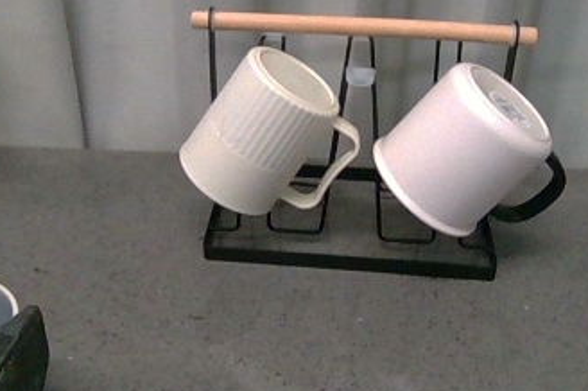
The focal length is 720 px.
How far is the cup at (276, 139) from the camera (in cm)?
51.5
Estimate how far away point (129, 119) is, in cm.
70.2
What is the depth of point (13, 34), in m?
0.644
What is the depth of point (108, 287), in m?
0.534
